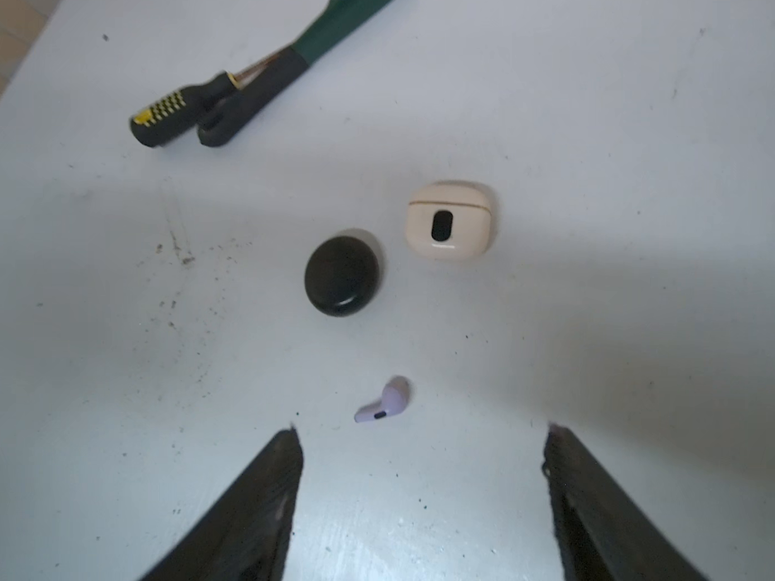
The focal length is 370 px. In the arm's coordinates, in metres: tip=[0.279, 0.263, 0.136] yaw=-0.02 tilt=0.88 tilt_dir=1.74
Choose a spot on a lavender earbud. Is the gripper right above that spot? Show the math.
Lavender earbud: pixel (383, 401)
Where the gripper would land: (468, 424)
Error right in the image: about -0.048 m
Error up in the image: about 0.011 m
Image right, in the arm's axes = (cos(yaw), sin(yaw)) = (cos(-0.02), sin(-0.02)) = (1.000, -0.020)
Image up, in the arm's axes = (-sin(yaw), cos(yaw)) = (0.020, 1.000)
Move = error right * image right + error up * image up = -0.048 * (1.000, -0.020) + 0.011 * (0.020, 1.000) = (-0.048, 0.012) m
Goal = tip + move = (0.279, 0.263) + (-0.048, 0.012) = (0.231, 0.275) m
Distance to move = sqrt((-0.048)^2 + 0.012^2) = 0.049 m
Lined up (within 0.02 m)? 0.049 >= 0.02, so no
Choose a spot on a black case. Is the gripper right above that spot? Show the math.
Black case: pixel (342, 273)
Where the gripper would land: (468, 424)
Error right in the image: about -0.073 m
Error up in the image: about 0.081 m
Image right, in the arm's axes = (cos(yaw), sin(yaw)) = (cos(-0.02), sin(-0.02)) = (1.000, -0.020)
Image up, in the arm's axes = (-sin(yaw), cos(yaw)) = (0.020, 1.000)
Move = error right * image right + error up * image up = -0.073 * (1.000, -0.020) + 0.081 * (0.020, 1.000) = (-0.071, 0.082) m
Goal = tip + move = (0.279, 0.263) + (-0.071, 0.082) = (0.208, 0.345) m
Distance to move = sqrt((-0.071)^2 + 0.082^2) = 0.108 m
Lined up (within 0.02 m)? 0.108 >= 0.02, so no
